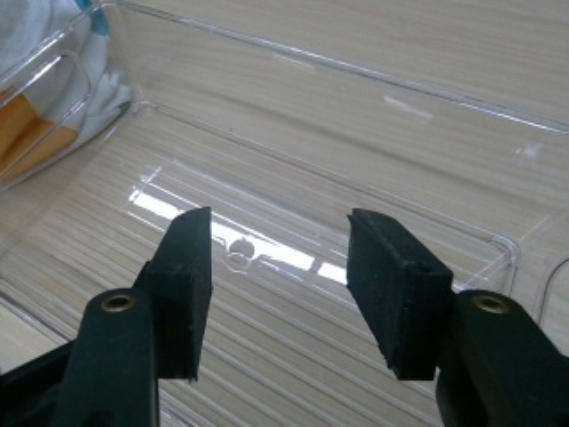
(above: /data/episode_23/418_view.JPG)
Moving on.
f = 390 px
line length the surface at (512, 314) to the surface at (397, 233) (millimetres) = 27
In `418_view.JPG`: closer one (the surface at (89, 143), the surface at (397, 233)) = surface at (397, 233)
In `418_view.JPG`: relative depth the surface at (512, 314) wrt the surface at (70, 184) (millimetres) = -165
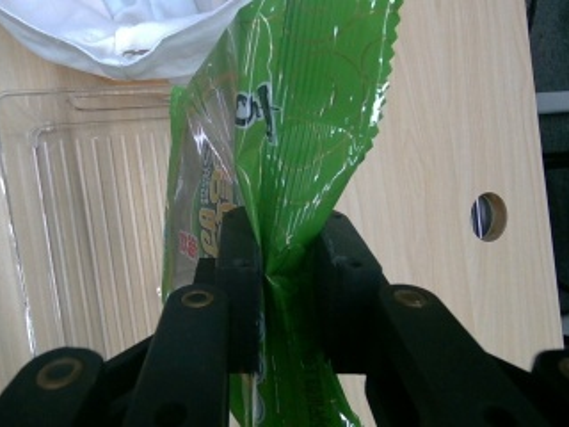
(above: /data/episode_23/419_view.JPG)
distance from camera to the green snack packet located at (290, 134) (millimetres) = 83
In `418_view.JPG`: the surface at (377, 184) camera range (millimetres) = 235
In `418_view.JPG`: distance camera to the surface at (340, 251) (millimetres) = 211
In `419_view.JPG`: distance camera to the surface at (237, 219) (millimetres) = 93
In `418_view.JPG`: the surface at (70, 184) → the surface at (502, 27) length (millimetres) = 339
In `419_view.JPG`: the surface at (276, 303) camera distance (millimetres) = 85
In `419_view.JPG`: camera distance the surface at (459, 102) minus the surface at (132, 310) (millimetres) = 116
